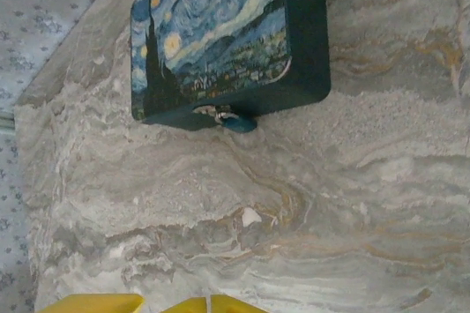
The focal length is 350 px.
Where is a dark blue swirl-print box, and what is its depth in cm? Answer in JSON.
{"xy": [222, 39], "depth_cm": 26.8}
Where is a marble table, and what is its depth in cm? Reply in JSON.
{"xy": [346, 237], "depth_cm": 27.2}
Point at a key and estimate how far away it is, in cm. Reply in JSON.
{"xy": [238, 122], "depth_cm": 31.8}
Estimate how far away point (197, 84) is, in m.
0.28
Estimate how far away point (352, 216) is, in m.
0.27
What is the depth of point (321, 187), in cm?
28.7
